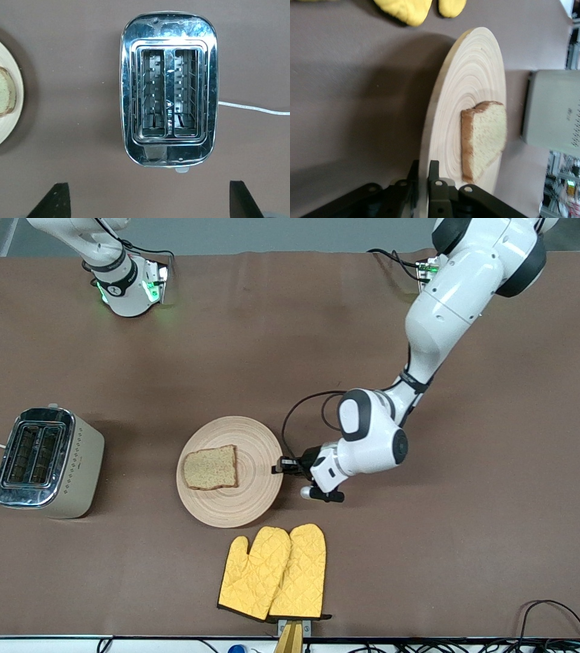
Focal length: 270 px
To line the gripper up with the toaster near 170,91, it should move 1.8 centimeters to the right and 2.4 centimeters up.
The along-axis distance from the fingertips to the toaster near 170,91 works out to 26.7 centimeters.
